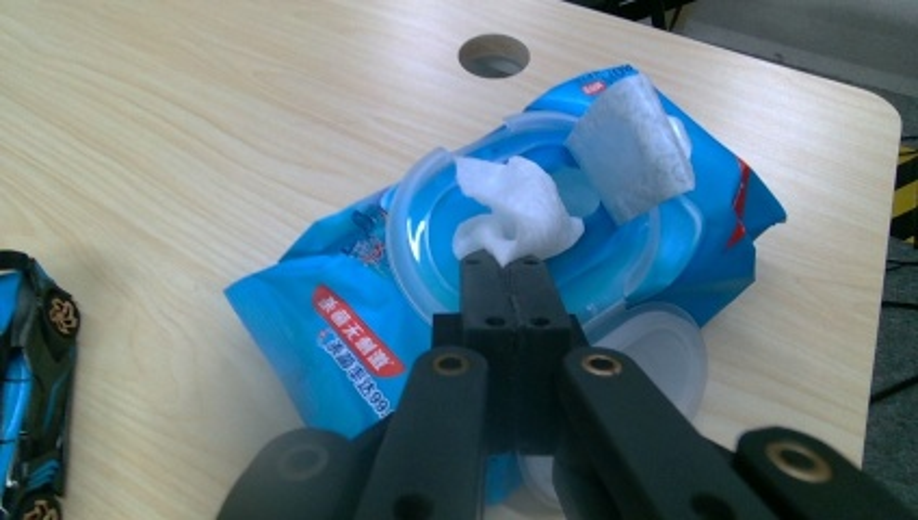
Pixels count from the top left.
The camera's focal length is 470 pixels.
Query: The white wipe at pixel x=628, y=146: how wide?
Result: 0.033 m
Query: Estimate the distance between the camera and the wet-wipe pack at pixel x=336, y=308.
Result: 0.186 m
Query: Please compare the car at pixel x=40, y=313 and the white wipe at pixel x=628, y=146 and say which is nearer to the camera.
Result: the white wipe
